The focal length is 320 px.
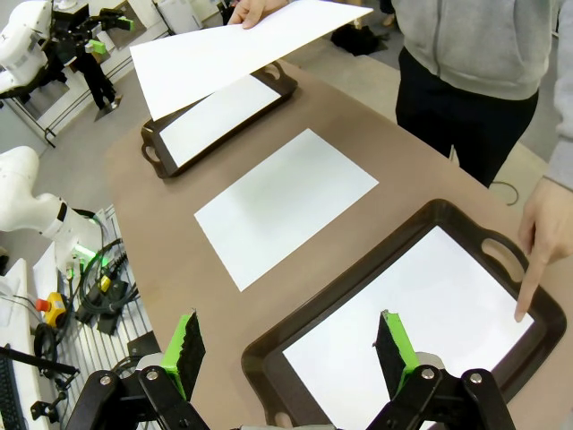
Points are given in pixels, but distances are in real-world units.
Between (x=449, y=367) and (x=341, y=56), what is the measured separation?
2.465 metres

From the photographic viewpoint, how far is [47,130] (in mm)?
3468

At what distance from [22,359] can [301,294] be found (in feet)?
2.008

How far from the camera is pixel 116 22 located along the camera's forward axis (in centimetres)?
51.5

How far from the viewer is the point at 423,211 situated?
457 mm

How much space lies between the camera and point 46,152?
11.408 feet

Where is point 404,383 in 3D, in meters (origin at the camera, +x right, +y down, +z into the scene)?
(0.039, 0.053, 0.094)

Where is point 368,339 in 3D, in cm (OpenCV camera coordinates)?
(11.0, 15.7, 41.2)

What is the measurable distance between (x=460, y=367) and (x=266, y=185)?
0.455m

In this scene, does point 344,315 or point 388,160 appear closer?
point 344,315

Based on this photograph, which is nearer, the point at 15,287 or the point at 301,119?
the point at 301,119

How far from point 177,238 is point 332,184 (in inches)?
12.48

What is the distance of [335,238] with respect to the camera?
51.2 centimetres

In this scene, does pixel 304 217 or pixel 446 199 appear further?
pixel 304 217

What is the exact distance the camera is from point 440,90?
2.005 ft

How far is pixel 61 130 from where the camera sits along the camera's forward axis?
3631 mm

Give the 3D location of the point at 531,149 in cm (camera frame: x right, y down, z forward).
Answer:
(134.2, -41.5, 138.8)

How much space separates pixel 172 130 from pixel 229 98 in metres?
0.177

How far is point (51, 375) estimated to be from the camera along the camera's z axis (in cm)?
67.0

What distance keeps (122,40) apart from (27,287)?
3859mm

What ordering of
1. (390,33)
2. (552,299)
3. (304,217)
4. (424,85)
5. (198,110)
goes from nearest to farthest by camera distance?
(552,299), (304,217), (424,85), (198,110), (390,33)

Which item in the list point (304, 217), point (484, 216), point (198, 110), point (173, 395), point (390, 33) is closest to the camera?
point (173, 395)

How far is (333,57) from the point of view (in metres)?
2.315
